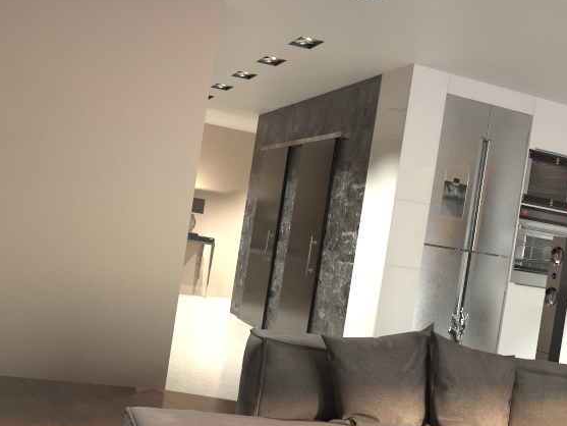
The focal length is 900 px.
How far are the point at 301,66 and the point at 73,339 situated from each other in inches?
130

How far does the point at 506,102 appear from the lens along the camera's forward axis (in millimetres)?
7181

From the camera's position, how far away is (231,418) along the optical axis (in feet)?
10.2

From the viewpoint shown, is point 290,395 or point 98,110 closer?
point 290,395

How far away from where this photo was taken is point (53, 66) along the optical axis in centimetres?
541

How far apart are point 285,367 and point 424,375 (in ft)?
1.74

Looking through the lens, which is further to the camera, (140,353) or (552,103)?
(552,103)

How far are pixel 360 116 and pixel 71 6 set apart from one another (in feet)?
9.90

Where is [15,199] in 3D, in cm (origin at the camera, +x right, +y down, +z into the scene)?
(-157, -8, 536)

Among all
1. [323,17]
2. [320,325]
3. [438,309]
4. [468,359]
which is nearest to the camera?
[468,359]

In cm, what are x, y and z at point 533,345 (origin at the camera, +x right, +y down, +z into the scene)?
(211, 112, 741)

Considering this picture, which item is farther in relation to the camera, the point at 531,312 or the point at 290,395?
the point at 531,312

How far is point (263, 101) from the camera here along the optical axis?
33.0ft

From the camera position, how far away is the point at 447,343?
3.33 metres

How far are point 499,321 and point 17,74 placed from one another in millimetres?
4188

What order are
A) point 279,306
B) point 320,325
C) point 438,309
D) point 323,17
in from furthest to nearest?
1. point 279,306
2. point 320,325
3. point 438,309
4. point 323,17

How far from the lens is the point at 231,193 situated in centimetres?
1338

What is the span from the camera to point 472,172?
278 inches

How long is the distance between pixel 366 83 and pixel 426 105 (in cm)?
97

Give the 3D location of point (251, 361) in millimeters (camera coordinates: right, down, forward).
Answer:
(-121, 570, 3437)

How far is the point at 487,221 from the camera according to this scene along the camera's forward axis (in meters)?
7.15

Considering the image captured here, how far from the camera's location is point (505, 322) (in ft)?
23.9

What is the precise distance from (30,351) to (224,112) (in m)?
6.60
